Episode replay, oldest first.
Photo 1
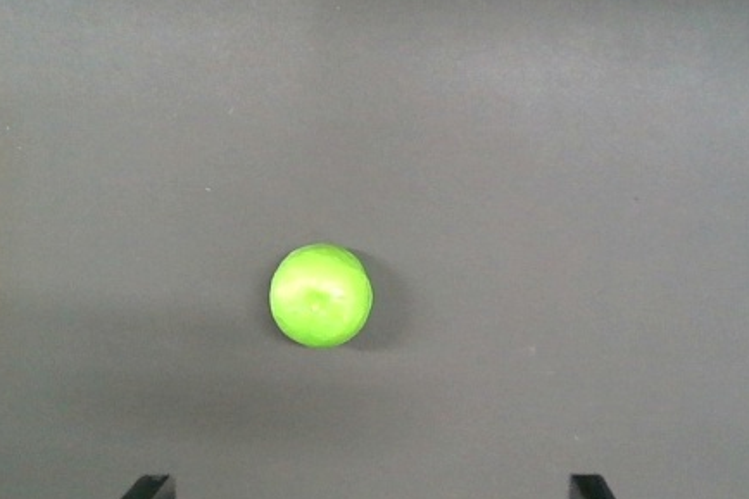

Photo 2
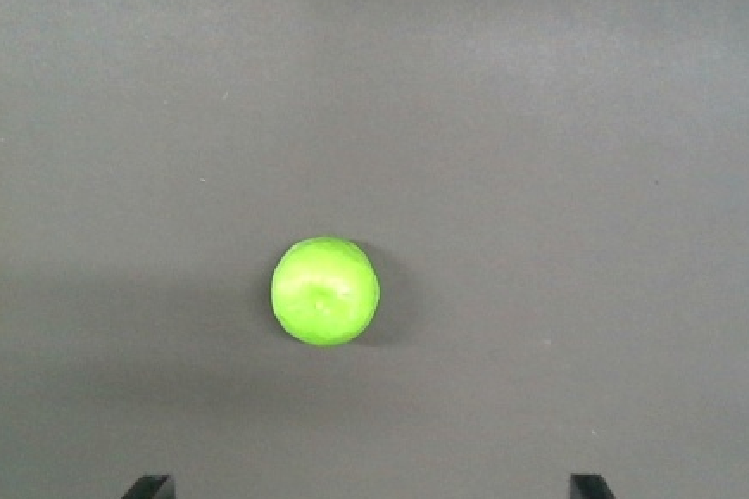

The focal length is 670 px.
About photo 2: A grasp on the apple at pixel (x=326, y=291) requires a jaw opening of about 0.077 m.
